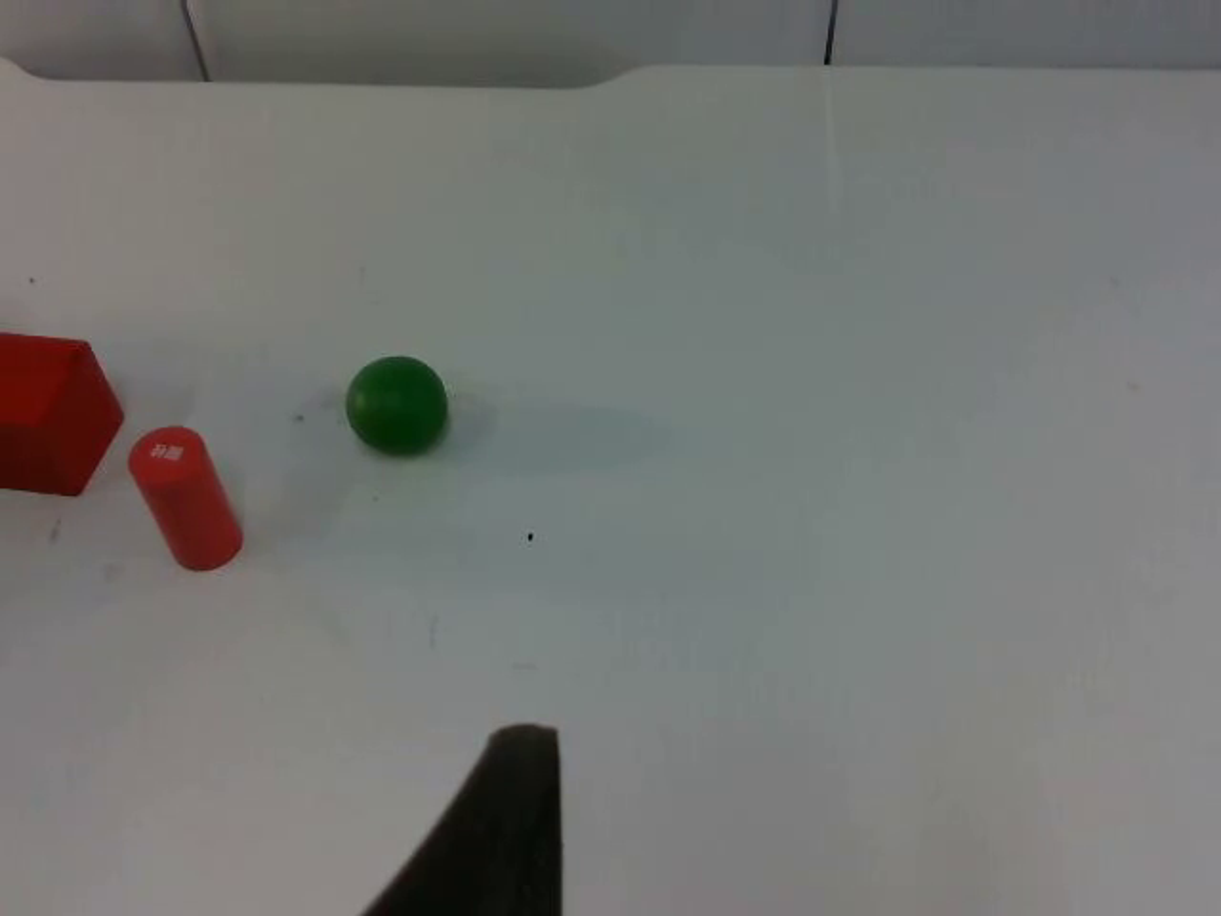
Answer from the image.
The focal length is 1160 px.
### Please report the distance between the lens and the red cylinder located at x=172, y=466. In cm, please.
Depth: 44.4 cm.

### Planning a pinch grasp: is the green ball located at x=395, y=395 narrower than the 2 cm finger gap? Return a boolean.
false

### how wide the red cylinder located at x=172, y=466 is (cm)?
Around 2.7 cm, I'd say.

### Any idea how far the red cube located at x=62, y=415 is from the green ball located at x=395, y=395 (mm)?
Close to 137 mm.

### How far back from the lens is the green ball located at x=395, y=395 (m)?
0.500 m.

